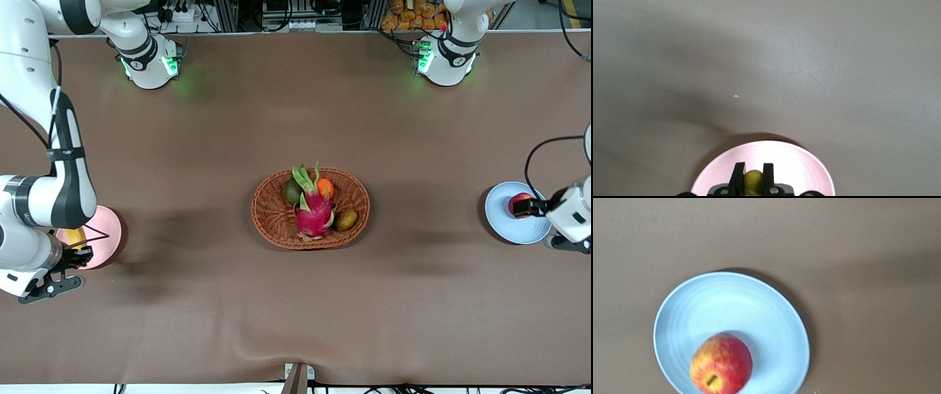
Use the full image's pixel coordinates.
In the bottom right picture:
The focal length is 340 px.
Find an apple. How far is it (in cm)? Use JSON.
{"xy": [722, 365], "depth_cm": 38.6}
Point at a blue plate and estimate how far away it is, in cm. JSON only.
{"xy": [769, 331], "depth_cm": 43.5}
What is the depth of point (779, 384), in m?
0.445
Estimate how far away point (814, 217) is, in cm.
39.2
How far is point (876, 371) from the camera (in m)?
0.443
